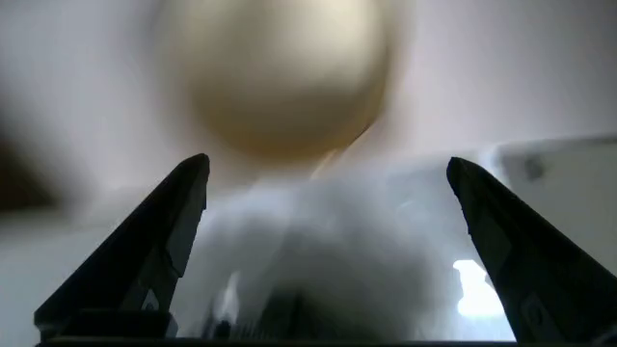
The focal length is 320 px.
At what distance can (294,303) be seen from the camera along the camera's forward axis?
64.8 centimetres

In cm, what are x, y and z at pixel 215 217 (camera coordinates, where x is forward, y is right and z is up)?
(67.3, -19.9, -9.7)

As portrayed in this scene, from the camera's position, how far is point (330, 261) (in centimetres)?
62.5

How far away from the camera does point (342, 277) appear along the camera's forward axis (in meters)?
0.621

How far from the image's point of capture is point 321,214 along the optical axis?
2.036 feet

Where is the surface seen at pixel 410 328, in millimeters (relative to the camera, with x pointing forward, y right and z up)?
(597, 195, -298)

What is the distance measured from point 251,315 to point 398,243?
1.152 ft

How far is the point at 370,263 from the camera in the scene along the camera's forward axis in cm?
60.6

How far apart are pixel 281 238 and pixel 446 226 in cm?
31.8

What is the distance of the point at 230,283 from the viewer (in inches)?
26.75

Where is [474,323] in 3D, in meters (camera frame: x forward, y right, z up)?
(0.565, 0.302, -0.274)

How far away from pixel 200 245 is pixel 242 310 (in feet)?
0.558

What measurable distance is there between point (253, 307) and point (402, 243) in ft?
1.133

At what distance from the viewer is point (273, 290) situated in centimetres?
65.8

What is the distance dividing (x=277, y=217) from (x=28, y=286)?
466 millimetres

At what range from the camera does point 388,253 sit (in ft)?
1.954

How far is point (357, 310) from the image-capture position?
0.620 m

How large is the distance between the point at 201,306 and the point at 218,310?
0.042 metres
